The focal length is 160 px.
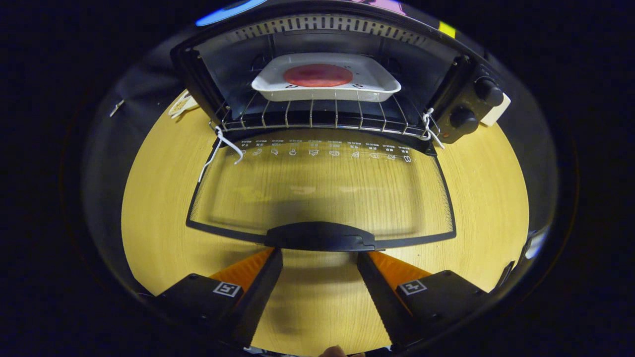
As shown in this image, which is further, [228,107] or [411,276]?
[228,107]

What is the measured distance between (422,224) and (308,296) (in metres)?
0.161

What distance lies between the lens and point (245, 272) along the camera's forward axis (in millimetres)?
90

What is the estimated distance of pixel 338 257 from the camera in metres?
0.151

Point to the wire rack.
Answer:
(322, 116)

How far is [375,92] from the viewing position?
0.390ft

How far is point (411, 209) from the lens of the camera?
6.64 inches

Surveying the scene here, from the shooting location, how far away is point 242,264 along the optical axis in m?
0.103

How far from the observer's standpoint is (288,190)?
6.88 inches

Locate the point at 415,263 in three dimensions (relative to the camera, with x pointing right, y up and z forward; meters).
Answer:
(0.111, -0.106, 0.146)

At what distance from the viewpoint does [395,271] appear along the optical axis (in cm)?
9.1

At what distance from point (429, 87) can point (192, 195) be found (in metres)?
0.342

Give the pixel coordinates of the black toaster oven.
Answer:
(327, 75)

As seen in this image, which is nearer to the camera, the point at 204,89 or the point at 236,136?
the point at 204,89

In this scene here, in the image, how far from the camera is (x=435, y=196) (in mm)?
175

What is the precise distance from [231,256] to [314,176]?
0.476 feet

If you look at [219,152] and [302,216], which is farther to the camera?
[219,152]

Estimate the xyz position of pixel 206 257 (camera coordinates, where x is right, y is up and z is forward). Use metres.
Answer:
(-0.145, -0.105, 0.146)

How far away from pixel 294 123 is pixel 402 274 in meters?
0.179
